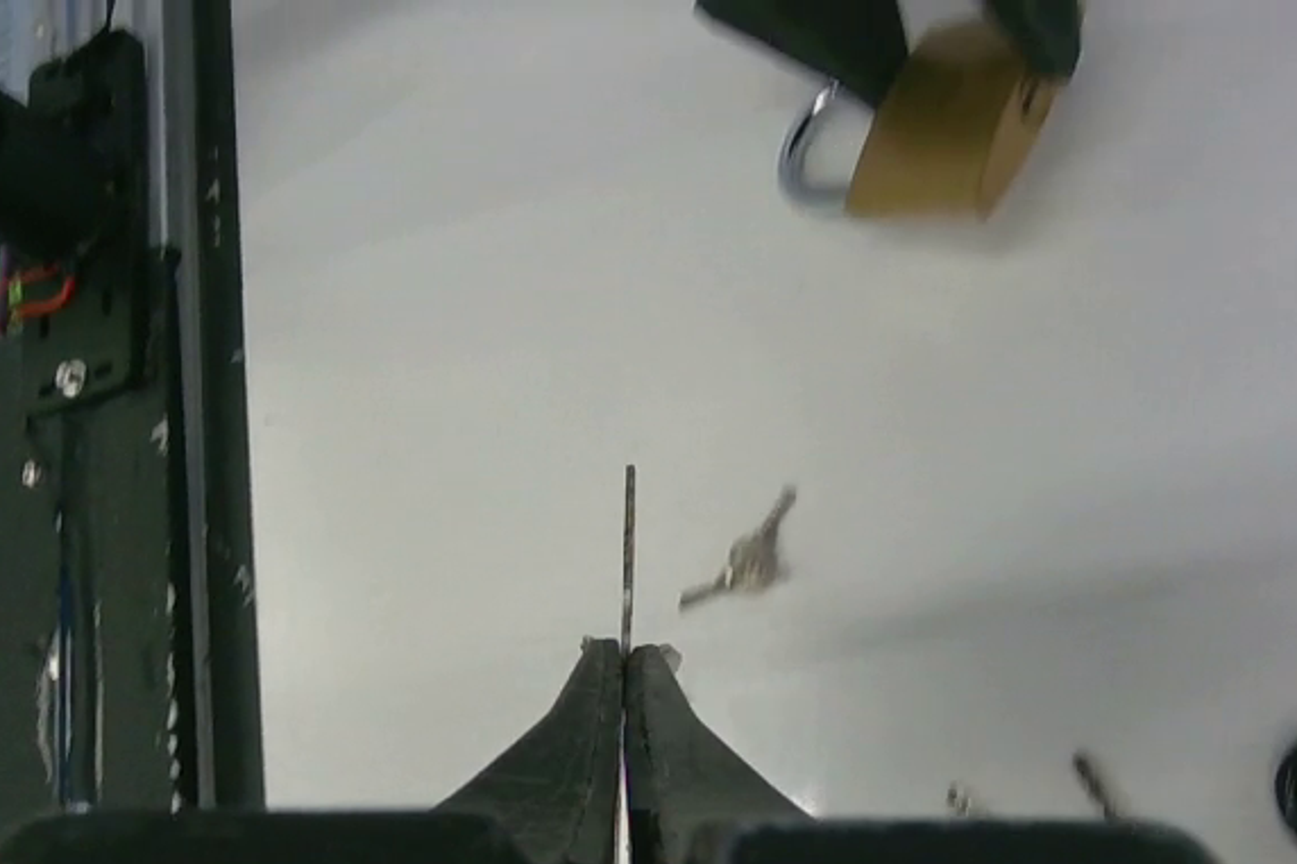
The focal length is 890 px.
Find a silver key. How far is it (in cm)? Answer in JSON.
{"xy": [751, 565], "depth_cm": 30.1}
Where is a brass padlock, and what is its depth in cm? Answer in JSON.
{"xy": [958, 123], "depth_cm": 24.9}
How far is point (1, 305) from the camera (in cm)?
45.3
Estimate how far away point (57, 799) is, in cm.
37.9
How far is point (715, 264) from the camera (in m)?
0.326
